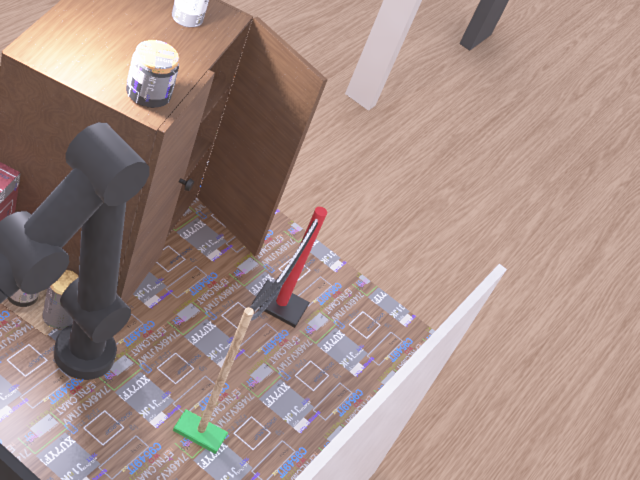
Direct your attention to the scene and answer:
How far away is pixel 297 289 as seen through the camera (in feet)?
8.233

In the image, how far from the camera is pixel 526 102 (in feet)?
14.376

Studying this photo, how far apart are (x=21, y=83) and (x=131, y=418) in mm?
689

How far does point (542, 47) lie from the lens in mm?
4702

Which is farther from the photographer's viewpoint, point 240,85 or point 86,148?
point 240,85

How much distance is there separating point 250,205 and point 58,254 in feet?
2.502

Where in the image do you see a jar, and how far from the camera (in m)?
(153,74), 1.887 m

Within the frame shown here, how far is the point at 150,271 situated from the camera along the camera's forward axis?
241.4 cm

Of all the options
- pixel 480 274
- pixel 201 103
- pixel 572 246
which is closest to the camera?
pixel 201 103

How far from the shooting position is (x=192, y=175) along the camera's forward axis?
2559 millimetres

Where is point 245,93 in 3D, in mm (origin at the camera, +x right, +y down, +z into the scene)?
(-162, -318, 2333)

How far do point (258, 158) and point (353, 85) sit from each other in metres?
1.693

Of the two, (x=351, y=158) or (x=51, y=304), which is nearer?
(x=51, y=304)

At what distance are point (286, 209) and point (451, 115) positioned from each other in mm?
956

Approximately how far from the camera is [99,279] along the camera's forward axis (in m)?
1.965

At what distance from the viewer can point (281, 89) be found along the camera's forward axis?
224.8 cm

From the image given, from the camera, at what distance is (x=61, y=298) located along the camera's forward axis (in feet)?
6.831

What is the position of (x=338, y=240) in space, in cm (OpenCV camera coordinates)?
(6.1, 0.2, 352.5)
